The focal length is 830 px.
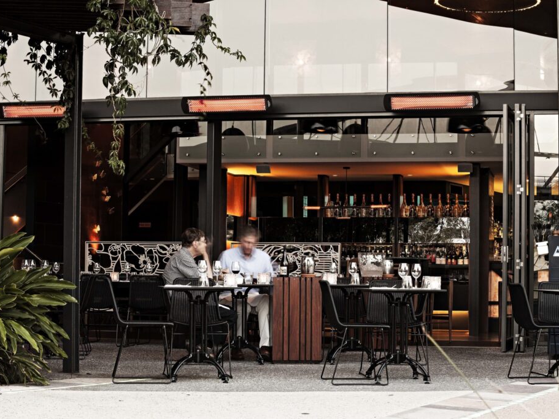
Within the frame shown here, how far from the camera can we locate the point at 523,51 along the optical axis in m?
9.78

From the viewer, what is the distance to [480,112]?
9.50m

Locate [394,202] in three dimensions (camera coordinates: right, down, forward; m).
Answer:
(1.88, -0.11, 13.51)

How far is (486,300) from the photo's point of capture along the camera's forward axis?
1151 centimetres

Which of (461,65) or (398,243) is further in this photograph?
(398,243)

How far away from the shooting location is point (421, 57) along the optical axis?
10034 millimetres

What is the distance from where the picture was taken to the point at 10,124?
34.5 ft

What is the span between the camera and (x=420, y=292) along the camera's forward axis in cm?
685

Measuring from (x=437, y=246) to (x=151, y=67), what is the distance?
5.42 metres

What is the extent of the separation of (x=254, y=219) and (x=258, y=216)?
88mm

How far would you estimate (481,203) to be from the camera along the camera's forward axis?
454 inches

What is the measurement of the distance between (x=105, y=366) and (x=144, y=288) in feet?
4.52

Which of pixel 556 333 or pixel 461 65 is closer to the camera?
pixel 556 333

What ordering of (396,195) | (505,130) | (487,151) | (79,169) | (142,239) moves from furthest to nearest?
(142,239)
(396,195)
(487,151)
(505,130)
(79,169)

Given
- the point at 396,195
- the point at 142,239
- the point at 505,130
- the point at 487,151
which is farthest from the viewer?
the point at 142,239

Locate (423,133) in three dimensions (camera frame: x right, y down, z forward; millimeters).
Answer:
(2130, -1124, 12262)

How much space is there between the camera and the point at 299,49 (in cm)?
1032

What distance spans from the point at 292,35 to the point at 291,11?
316 millimetres

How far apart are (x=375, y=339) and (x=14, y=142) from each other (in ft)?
25.2

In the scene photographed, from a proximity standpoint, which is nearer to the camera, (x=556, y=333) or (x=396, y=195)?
(x=556, y=333)

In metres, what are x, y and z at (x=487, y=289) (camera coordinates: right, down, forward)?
(2.90, 1.12, 11.56)

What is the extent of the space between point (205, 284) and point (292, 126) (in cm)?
590

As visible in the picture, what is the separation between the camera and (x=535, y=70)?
9.68m
